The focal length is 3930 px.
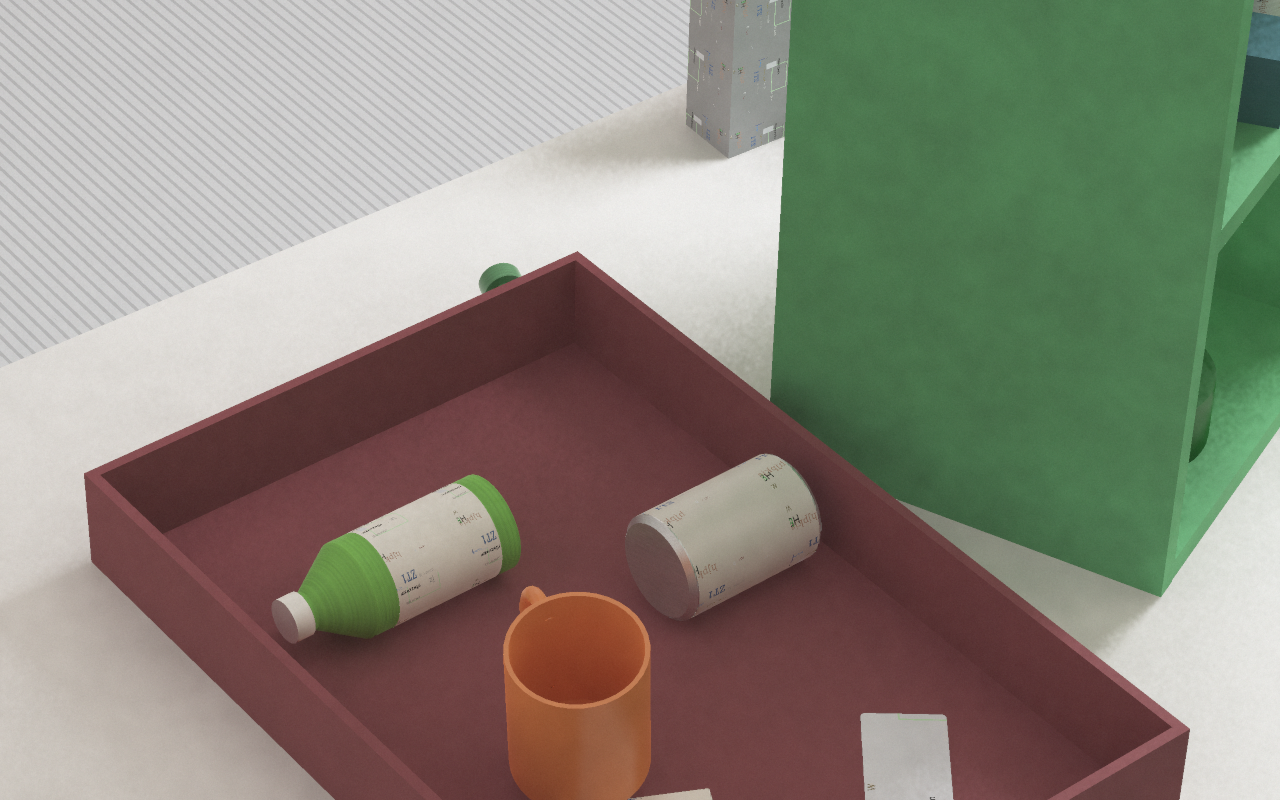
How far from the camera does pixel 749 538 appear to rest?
2503mm

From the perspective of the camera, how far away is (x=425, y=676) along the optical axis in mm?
2481

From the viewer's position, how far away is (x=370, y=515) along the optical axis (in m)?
2.602

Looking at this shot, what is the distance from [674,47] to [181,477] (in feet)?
6.893

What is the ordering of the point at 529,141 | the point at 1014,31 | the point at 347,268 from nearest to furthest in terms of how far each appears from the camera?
the point at 1014,31, the point at 347,268, the point at 529,141

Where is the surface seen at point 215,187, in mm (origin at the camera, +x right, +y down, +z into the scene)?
(-470, -235, 4349)

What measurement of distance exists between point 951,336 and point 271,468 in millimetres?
463

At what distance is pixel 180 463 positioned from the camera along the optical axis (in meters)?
2.559

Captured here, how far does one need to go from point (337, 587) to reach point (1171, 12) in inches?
24.80

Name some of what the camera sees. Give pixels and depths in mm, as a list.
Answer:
- mug [577, 669]: 2387 mm

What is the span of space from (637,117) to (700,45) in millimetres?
94

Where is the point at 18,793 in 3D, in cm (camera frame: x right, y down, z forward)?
(-37.9, 24.0, 239.6)

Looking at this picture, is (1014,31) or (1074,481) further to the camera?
(1074,481)

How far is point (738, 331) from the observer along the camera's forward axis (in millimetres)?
2771

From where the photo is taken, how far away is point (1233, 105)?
91.54 inches

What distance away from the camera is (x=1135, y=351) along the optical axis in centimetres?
245.7

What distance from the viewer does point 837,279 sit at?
100.39 inches

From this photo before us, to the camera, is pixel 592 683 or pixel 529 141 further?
pixel 529 141
